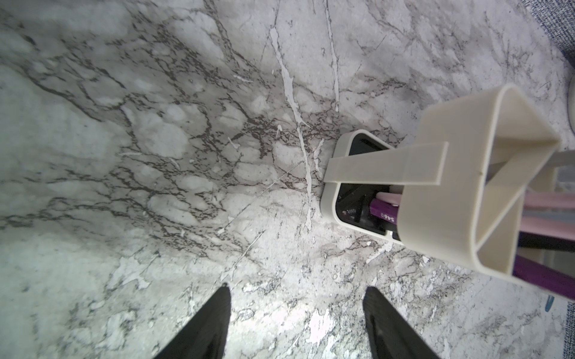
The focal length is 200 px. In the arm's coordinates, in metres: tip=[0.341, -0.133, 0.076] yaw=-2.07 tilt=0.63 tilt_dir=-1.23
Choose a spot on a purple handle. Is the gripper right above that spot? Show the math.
Purple handle: at (381, 212)
Going straight down, the gripper lands at: (257, 252)
Offset right in the picture ≈ 0.097 m
Offset up in the picture ≈ 0.027 m
Picture right, in the arm's axes = (cos(yaw), sin(yaw)) = (cos(-2.07), sin(-2.07)) = (-0.479, -0.878)
Picture up, in the arm's axes = (-sin(yaw), cos(yaw)) = (0.878, -0.479)
Move = offset right × picture right + offset up × picture up = 0.097 × (-0.479, -0.878) + 0.027 × (0.878, -0.479) = (-0.023, -0.098) m
Goal = tip + move = (0.341, -0.133) + (-0.023, -0.098) = (0.318, -0.231) m
Length of the move = √((-0.023)² + (-0.098)²) = 0.101 m
Lined up (within 0.02 m)? 0.101 ≥ 0.02, so no
